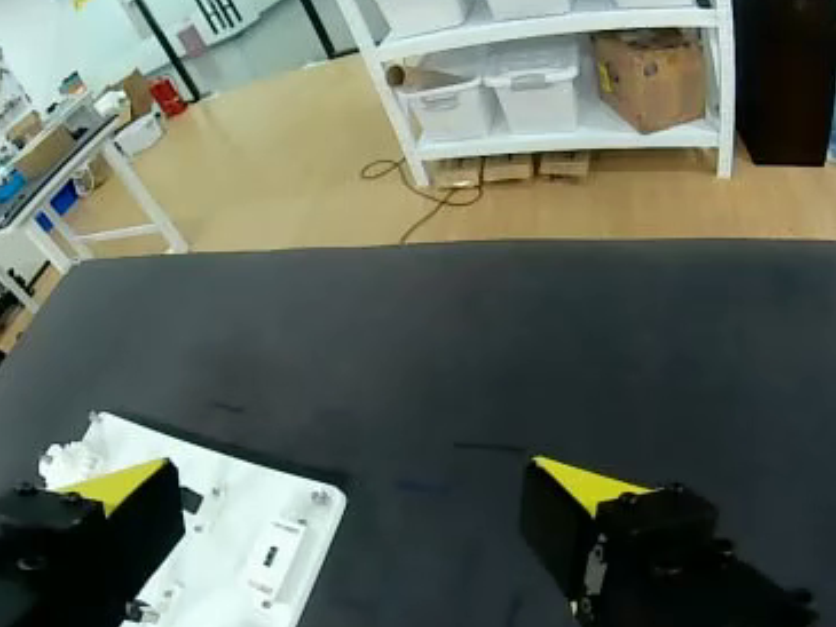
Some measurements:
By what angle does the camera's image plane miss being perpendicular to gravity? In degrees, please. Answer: 44
